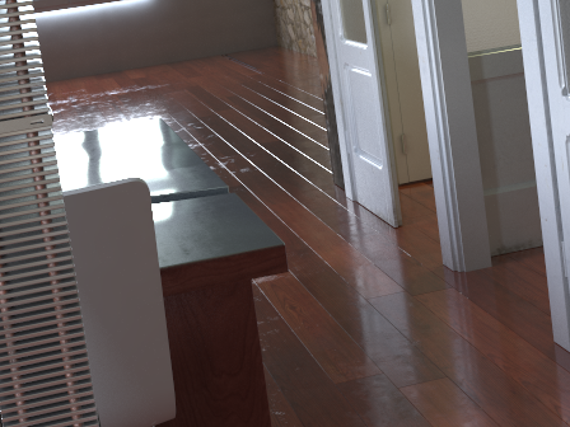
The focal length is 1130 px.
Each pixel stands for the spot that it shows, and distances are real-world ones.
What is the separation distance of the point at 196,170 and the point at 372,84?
67.3 inches

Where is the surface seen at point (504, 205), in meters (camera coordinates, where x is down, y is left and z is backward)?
(-0.03, -0.77, -4.04)

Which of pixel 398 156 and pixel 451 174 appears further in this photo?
pixel 398 156

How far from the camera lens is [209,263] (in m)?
2.19

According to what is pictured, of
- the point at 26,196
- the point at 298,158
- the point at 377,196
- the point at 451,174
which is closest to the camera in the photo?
the point at 26,196

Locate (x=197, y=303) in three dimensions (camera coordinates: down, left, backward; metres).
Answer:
(0.20, 0.20, -2.67)

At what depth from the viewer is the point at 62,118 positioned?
8.43 metres

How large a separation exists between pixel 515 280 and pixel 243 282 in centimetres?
143

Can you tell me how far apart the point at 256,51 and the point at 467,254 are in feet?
24.1

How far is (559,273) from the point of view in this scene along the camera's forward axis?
316 cm

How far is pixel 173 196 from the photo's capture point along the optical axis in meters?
2.75

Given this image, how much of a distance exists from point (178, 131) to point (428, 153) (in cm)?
251

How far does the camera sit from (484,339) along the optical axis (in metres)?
3.37

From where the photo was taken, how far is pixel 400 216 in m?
4.57

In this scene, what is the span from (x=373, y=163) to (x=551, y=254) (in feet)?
5.20

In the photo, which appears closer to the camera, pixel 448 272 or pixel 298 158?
pixel 448 272

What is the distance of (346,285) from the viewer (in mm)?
3979

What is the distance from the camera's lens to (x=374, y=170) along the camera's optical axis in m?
4.67

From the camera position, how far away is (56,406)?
139 centimetres

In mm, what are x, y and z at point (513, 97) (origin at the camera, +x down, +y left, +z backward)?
(-411, -805, -3985)

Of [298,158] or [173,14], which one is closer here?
[298,158]

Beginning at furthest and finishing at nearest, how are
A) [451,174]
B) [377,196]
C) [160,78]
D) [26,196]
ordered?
[160,78], [377,196], [451,174], [26,196]

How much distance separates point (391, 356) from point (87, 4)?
26.2ft
